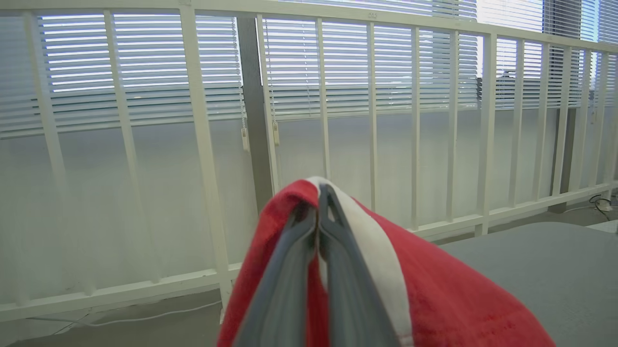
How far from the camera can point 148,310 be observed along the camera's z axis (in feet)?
2.640

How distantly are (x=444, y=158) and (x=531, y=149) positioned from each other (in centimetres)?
57.1

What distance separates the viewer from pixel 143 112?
0.739 m

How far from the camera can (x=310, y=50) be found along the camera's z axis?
0.821 m

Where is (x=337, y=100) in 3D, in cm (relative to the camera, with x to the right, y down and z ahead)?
(11.3, -27.1, 88.6)

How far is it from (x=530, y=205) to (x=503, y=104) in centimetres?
58.2

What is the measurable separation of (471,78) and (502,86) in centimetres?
18.9

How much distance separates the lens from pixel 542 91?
110.6 cm

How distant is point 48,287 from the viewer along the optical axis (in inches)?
27.39

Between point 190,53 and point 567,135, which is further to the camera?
point 567,135

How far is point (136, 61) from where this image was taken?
71.1 cm

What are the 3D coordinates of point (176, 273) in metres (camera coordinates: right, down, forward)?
(-0.461, 0.360, 0.831)

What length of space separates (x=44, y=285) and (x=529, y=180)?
82.92 inches

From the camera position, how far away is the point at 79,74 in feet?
2.209

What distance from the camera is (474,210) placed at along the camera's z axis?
1.162 metres

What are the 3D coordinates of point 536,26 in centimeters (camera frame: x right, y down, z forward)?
(115.3, -73.6, 111.7)

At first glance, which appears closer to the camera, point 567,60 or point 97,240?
point 97,240

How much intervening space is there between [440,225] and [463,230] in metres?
0.184

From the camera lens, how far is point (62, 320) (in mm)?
761

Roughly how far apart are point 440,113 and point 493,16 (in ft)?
1.789

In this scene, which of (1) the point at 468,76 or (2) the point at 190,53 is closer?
(2) the point at 190,53
